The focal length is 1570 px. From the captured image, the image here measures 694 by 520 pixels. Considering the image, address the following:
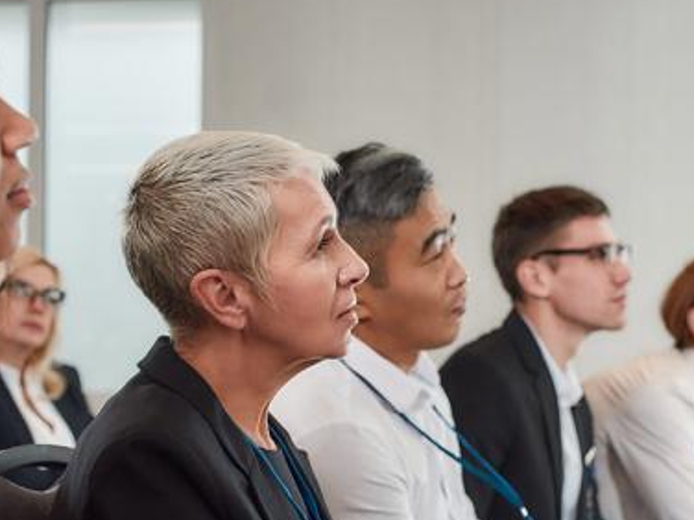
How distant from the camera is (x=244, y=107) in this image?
609 cm

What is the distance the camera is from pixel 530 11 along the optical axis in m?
5.93

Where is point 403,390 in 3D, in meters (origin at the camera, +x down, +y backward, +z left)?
(0.18, -2.20, -0.08)

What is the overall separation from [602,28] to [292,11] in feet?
3.89

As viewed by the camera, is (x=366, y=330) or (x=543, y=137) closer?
(x=366, y=330)

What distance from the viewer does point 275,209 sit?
65.1 inches

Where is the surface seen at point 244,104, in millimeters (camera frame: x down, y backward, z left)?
(-601, -6084, 395)

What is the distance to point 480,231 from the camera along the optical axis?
19.4ft

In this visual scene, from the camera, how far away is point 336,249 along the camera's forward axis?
171 centimetres

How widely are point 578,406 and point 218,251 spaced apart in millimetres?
1663

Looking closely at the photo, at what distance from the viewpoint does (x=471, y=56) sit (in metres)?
5.98

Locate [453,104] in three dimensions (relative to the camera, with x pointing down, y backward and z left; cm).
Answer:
(-59, -597, -40)

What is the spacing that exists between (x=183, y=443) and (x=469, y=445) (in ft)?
4.25

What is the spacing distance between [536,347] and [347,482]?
3.77 ft

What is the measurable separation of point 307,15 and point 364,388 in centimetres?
407

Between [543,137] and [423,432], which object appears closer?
[423,432]

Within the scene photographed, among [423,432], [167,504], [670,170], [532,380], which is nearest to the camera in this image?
[167,504]

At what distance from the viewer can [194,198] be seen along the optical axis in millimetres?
1658

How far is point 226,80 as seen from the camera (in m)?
6.11

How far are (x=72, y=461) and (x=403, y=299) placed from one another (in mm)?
852

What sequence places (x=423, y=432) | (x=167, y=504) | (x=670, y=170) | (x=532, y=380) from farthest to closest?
(x=670, y=170) → (x=532, y=380) → (x=423, y=432) → (x=167, y=504)

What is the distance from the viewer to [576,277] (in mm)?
3154

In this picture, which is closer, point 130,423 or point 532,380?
point 130,423
